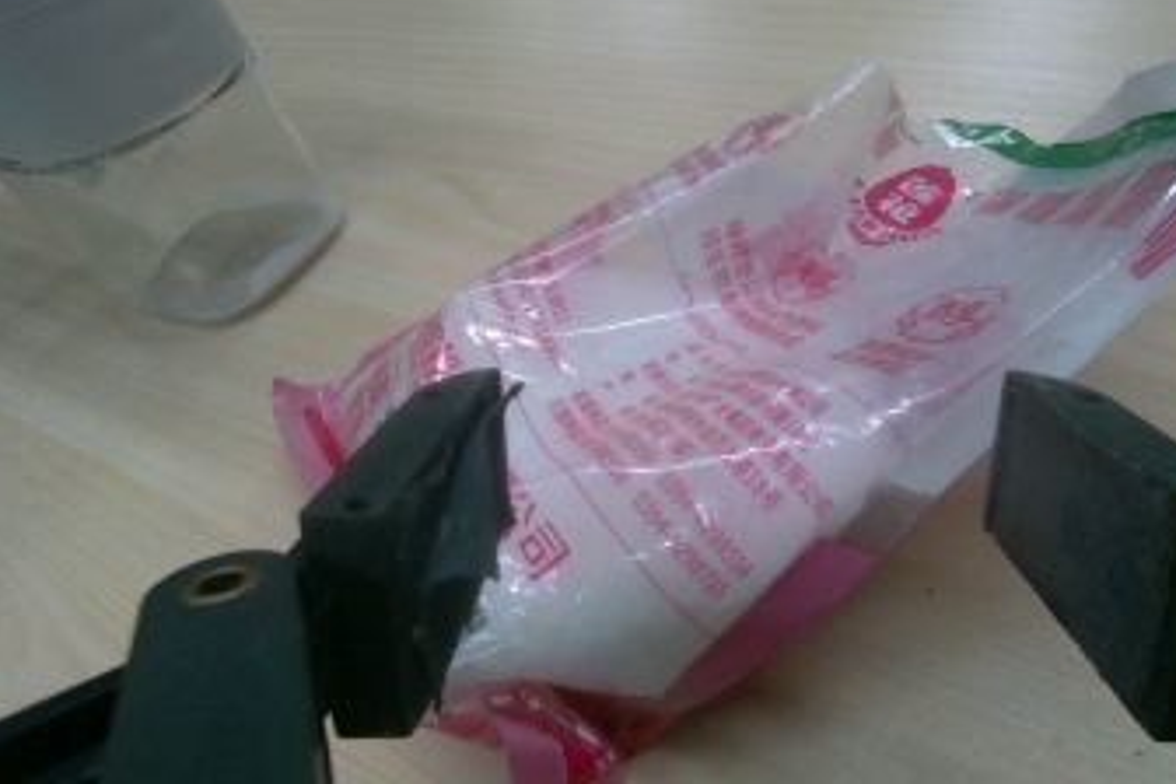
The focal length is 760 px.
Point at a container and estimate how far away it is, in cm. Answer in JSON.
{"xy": [127, 117], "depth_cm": 21.7}
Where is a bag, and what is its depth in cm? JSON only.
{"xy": [778, 327], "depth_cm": 15.4}
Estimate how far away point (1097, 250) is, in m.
0.133
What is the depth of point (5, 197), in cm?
34.9
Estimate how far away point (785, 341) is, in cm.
14.8
